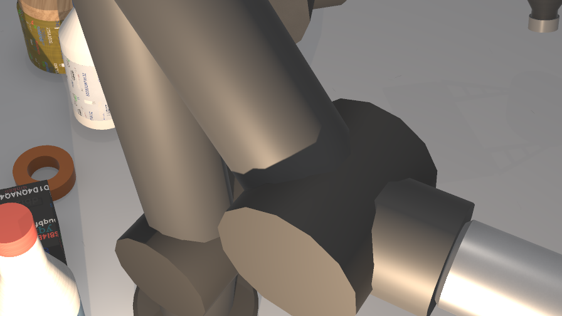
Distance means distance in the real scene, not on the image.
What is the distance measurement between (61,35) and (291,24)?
246mm

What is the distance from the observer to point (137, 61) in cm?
39.2

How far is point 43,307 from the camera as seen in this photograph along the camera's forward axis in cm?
49.2

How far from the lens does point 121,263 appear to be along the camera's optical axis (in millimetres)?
549

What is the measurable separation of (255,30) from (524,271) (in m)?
0.172

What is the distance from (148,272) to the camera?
529 mm

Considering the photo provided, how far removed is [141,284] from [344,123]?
0.260 m

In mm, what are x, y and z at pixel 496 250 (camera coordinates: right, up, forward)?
(104, -45, 344)

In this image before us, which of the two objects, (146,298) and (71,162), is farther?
(71,162)

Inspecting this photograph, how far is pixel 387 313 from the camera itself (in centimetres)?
68.6

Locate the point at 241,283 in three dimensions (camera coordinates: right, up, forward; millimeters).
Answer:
(-37, -115, 652)

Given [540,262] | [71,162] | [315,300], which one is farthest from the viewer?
[71,162]

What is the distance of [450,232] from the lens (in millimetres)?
343

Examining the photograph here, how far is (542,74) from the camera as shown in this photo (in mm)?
917

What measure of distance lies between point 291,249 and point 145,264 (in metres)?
0.204

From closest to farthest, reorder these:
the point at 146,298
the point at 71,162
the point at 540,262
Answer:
the point at 540,262, the point at 146,298, the point at 71,162

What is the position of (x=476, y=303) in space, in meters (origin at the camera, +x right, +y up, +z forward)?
(0.094, -0.070, 0.343)

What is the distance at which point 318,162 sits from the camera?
354mm

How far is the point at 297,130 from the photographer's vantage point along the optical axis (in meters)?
0.350

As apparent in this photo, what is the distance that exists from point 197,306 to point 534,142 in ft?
1.650

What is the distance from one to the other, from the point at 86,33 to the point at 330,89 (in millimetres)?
500

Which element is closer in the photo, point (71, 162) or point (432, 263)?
point (432, 263)
